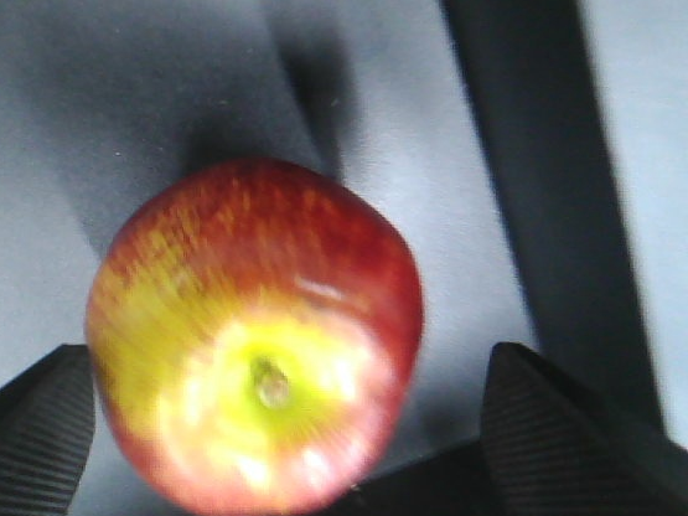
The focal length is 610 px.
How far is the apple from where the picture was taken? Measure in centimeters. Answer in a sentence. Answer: That's 11.0 cm.
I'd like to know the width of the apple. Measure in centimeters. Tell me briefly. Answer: Probably around 6.7 cm.
